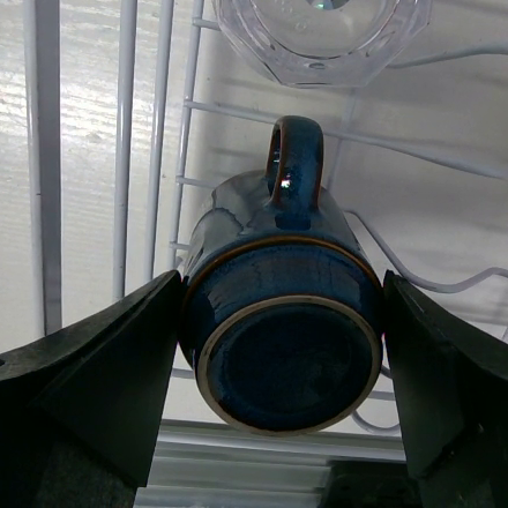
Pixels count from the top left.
Input: How far are the fingers' ends from the dark mug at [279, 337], in cm?
Output: Around 3.4 centimeters
